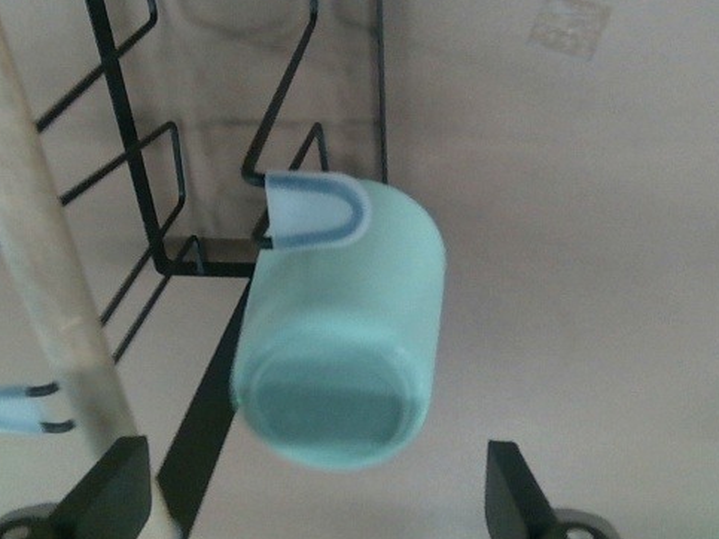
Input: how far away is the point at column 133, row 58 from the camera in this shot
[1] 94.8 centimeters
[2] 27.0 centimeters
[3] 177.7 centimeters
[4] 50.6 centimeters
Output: [2]
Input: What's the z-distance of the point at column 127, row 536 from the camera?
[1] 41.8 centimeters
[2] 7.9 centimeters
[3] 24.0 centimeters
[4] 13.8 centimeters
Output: [4]
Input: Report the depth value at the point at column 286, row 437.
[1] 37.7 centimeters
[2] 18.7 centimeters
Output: [2]
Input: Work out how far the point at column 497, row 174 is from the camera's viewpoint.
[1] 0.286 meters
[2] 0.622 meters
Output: [1]
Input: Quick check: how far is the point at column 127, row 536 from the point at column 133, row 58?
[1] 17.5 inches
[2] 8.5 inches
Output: [2]
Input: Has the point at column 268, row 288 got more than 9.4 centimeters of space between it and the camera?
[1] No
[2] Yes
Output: [2]
